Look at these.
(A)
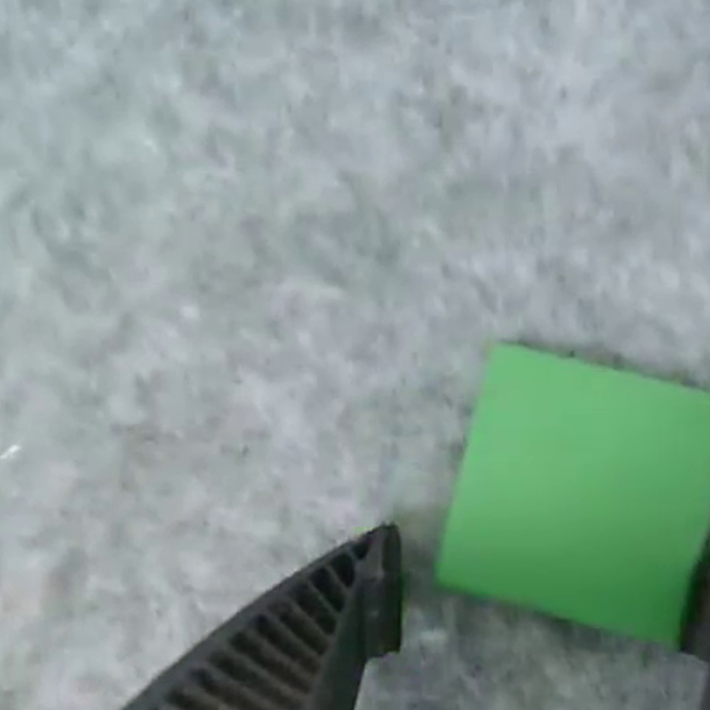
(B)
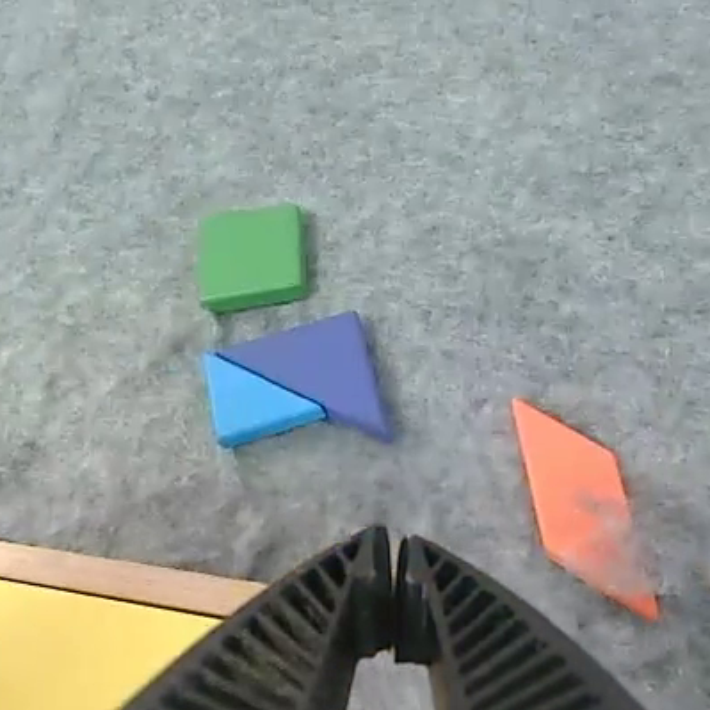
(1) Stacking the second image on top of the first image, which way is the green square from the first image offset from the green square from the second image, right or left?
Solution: right
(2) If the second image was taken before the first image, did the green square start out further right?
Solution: no
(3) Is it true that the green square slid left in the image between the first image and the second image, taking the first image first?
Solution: yes
